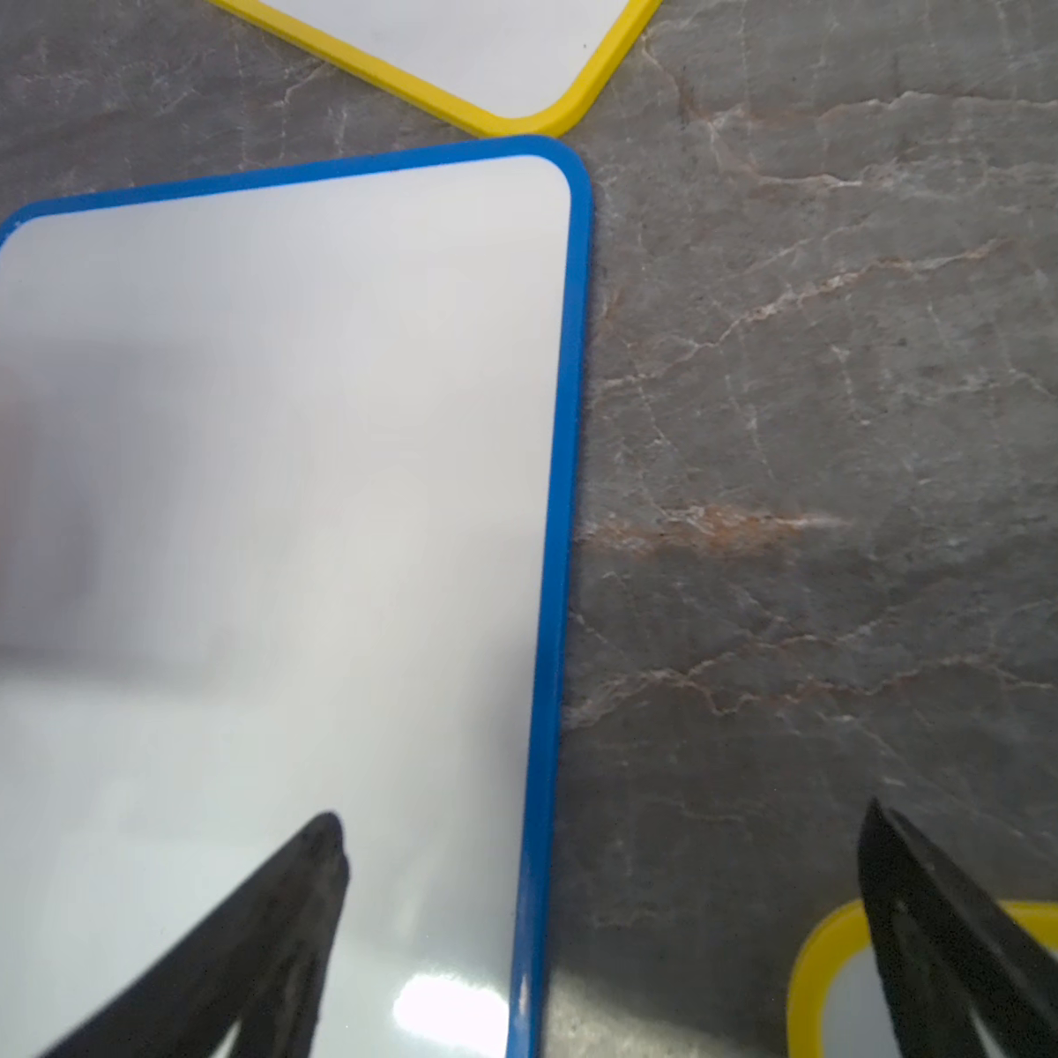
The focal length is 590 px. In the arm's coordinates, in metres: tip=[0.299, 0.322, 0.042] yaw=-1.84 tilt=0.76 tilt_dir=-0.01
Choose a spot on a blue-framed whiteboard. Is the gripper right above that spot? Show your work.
Blue-framed whiteboard: at (235, 523)
Where the gripper would land: (635, 819)
Error right in the image: about -0.107 m
Error up in the image: about 0.064 m
Image right, in the arm's axes = (cos(yaw), sin(yaw)) = (cos(-1.84), sin(-1.84)) = (-0.266, -0.964)
Image up, in the arm's axes = (-sin(yaw), cos(yaw)) = (0.964, -0.266)
Move = error right * image right + error up * image up = -0.107 * (-0.266, -0.964) + 0.064 * (0.964, -0.266) = (0.090, 0.086) m
Goal = tip + move = (0.299, 0.322) + (0.090, 0.086) = (0.389, 0.408) m
Length of the move = sqrt(0.090^2 + 0.086^2) = 0.124 m
Lined up (within 0.02 m)? 0.124 >= 0.02, so no
